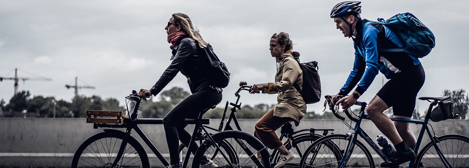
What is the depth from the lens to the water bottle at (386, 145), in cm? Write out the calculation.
Opposite edges: (377, 135), (392, 156)
Physical size across the view: about 25.7 cm
Size in pixels = sqrt((392 - 377)^2 + (156 - 135)^2) = 26 px
Focal length: about 590 px
Depth = focal length * physical size / size in pixels = 590 * 25.7 / 26 = 583.2 cm
